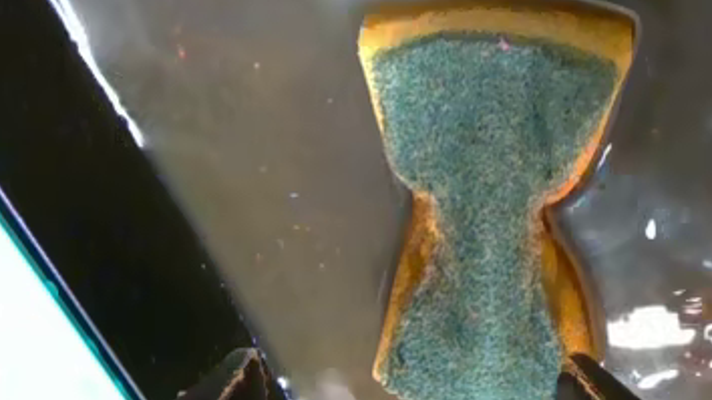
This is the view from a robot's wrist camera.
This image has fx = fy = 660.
After exchanging the two side halves of this picture, would the left half contain the sponge?
=> yes
Say someone nudges the sponge straight toward the middle of the picture. Would it slide right or left?
=> left
